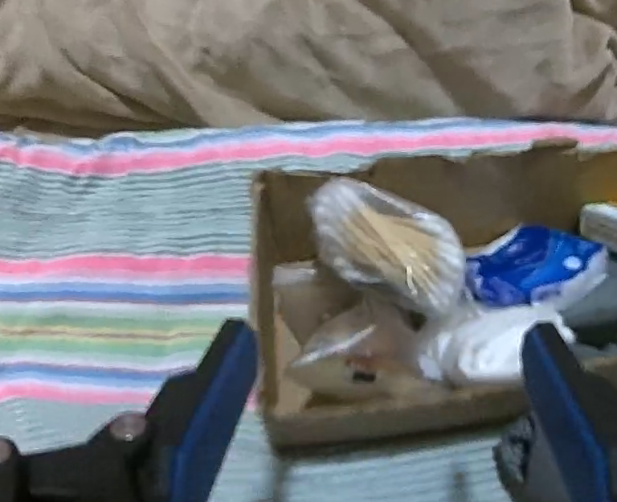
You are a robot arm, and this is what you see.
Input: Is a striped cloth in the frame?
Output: yes
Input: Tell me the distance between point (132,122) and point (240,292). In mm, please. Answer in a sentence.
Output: Taking depth into account, point (132,122) and point (240,292) are 200 mm apart.
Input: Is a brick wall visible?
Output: no
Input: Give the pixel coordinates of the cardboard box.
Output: (390,424)
